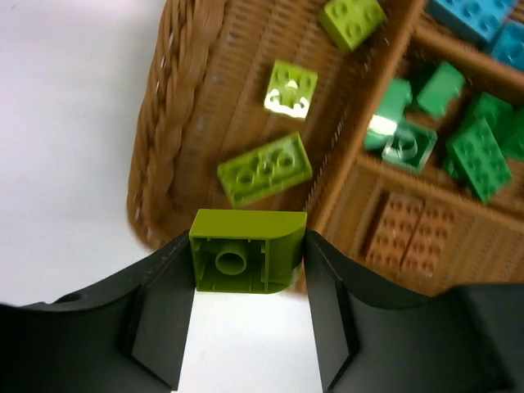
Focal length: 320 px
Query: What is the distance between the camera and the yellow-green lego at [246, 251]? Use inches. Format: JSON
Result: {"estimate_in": 5.1}
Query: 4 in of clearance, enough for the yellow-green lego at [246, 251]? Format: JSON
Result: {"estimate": true}
